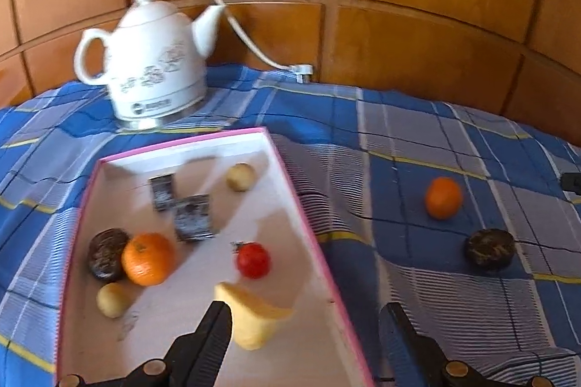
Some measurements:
Q: If the dark brown fruit at (105, 248) is tapped gently on its left side as the camera sees it, so it shifts a bit, are the red fruit at (252, 260) and the dark brown fruit at (105, 248) further apart or closer together afterwards?
A: closer together
Q: To slide the orange at (150, 255) to the horizontal centre of the photo, which way should it move, left or right?
A: right
Q: Does nudging the red fruit at (252, 260) on its left side, as the camera sees it, move it farther or closer, relative to the orange at (150, 255)?
A: farther
Q: Would a gripper entering from the right border of the photo reach the dark brown fruit at (105, 248) sooner than one entering from the left border?
A: no
